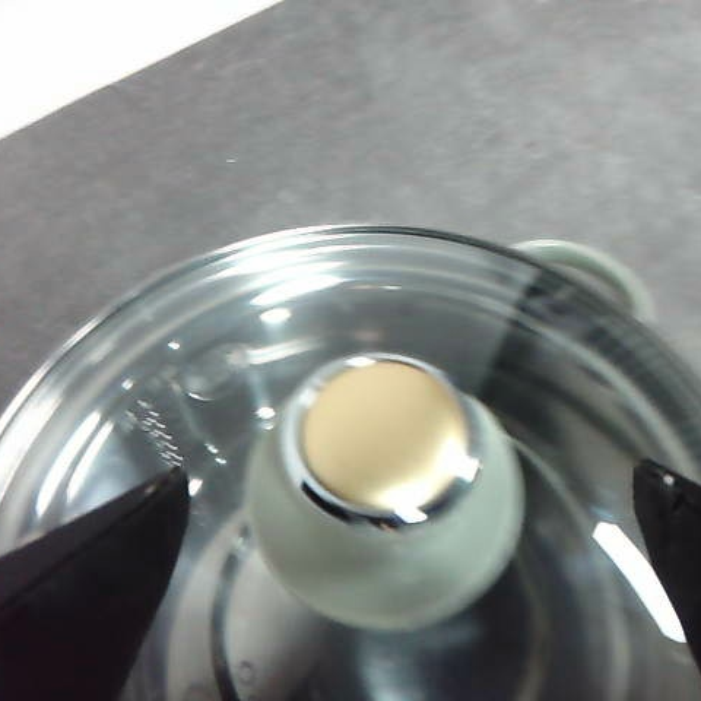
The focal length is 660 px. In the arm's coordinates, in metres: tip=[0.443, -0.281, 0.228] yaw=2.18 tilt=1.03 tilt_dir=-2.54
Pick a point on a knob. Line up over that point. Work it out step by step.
Knob: pixel (387, 489)
Going straight down, the gripper lands at: (411, 536)
Gap right in the image ≈ -0.006 m
Gap up in the image ≈ 0.009 m
Image right, in the arm's axes = (cos(yaw), sin(yaw)) = (cos(2.18), sin(2.18)) = (-0.572, 0.820)
Image up, in the arm's axes = (-sin(yaw), cos(yaw)) = (-0.820, -0.572)
Move = gap right × image right + gap up × image up = -0.006 × (-0.572, 0.820) + 0.009 × (-0.820, -0.572) = (-0.004, -0.010) m
New position = tip + move = (0.443, -0.281) + (-0.004, -0.010) = (0.439, -0.291) m
Distance to move = √((-0.004)² + (-0.010)²) = 0.011 m
Lined up to begin with (within 0.02 m)? 0.011 < 0.02, so yes
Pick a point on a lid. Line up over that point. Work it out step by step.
Lid: pixel (199, 365)
Going straight down, the gripper lands at: (411, 536)
Gap right in the image ≈ -0.078 m
Gap up in the image ≈ 0.086 m
Image right, in the arm's axes = (cos(yaw), sin(yaw)) = (cos(2.18), sin(2.18)) = (-0.572, 0.820)
Image up, in the arm's axes = (-sin(yaw), cos(yaw)) = (-0.820, -0.572)
Move = gap right × image right + gap up × image up = -0.078 × (-0.572, 0.820) + 0.086 × (-0.820, -0.572) = (-0.026, -0.113) m
New position = tip + move = (0.443, -0.281) + (-0.026, -0.113) = (0.417, -0.394) m
Distance to move = √((-0.026)² + (-0.113)²) = 0.116 m
Lined up to begin with (within 0.02 m)? 0.116 ≥ 0.02, so no
